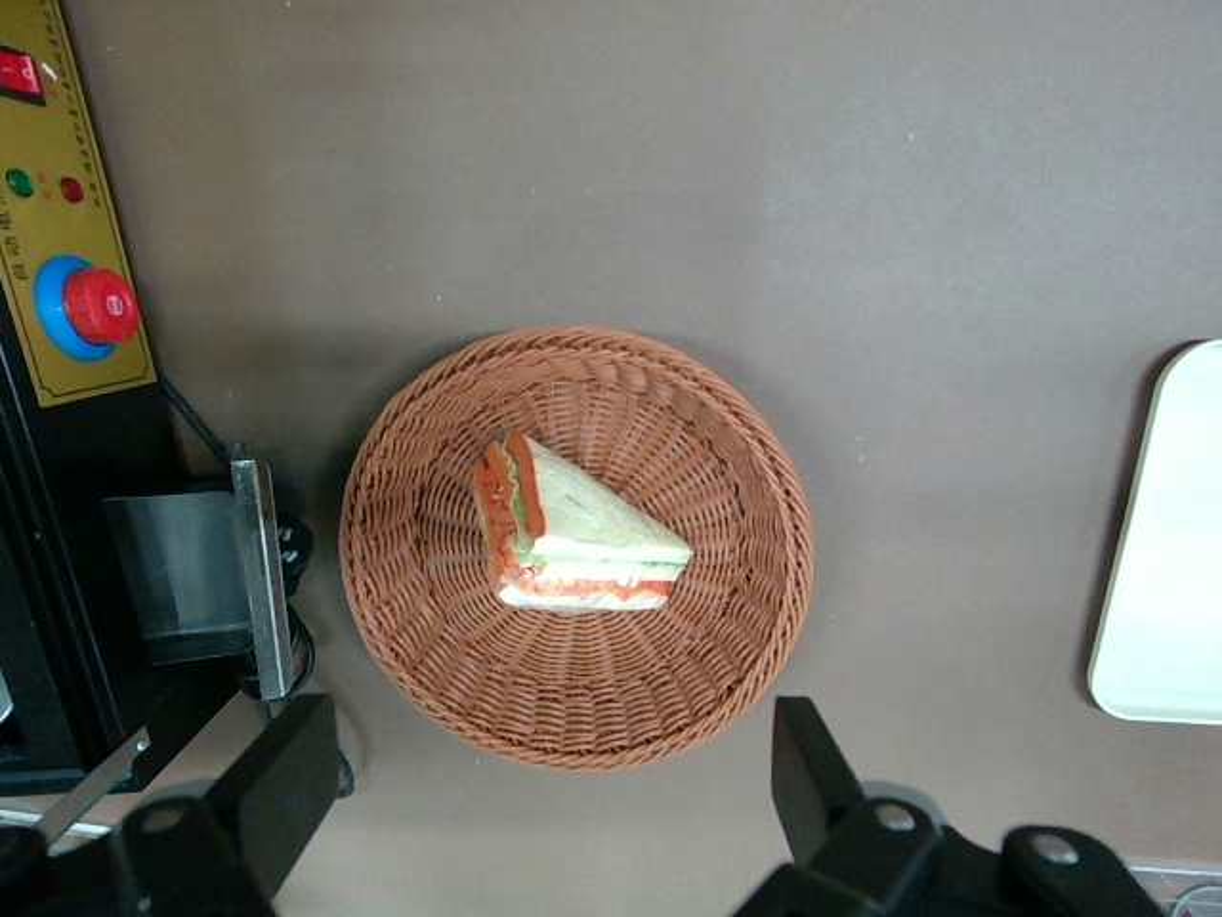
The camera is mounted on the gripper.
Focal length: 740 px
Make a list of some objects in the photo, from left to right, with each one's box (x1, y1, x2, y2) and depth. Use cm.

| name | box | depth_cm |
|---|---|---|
| black and yellow machine | [0, 0, 235, 795] | 41.6 |
| brown wicker basket | [340, 329, 813, 770] | 47.2 |
| sandwich wedge | [474, 432, 693, 611] | 37.6 |
| white tray | [1088, 340, 1222, 724] | 51.2 |

